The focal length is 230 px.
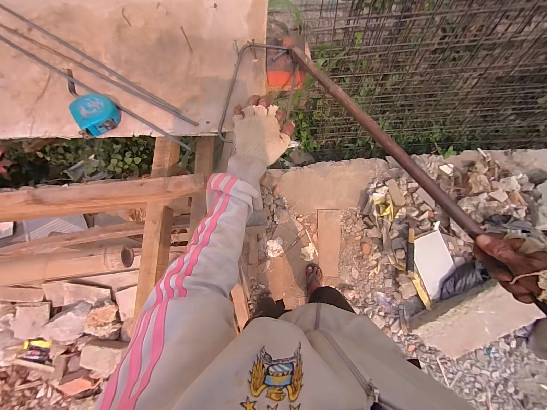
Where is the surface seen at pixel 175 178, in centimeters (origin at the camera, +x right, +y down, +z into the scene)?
(-20.3, -5.6, 48.4)

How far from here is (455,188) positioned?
4.670 ft

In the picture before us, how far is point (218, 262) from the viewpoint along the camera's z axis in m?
0.357

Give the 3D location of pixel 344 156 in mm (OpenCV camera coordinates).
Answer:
(585, -398, 1910)

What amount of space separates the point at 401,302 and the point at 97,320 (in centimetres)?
158.8

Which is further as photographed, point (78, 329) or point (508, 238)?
point (78, 329)

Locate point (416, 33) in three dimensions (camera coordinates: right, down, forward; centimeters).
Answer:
(75.8, -91.0, 123.7)

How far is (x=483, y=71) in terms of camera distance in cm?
145.3

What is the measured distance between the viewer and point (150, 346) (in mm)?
254

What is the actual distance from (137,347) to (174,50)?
0.599m

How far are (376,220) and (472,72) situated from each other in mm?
1130

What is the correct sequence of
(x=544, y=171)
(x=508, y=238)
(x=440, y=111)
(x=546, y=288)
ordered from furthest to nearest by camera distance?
(x=440, y=111) > (x=544, y=171) > (x=508, y=238) > (x=546, y=288)

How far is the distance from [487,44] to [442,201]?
157.0 centimetres

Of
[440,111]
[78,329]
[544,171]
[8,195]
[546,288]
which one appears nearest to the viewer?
[546,288]

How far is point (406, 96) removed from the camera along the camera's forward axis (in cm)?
166.4

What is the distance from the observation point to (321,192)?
1.511 meters

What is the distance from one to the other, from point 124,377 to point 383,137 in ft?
1.615

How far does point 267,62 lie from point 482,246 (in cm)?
54.4

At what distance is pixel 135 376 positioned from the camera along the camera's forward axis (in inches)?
9.20

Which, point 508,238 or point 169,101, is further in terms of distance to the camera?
point 169,101

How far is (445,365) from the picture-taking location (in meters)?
1.215

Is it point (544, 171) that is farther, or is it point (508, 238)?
point (544, 171)

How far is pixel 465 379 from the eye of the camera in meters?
1.210
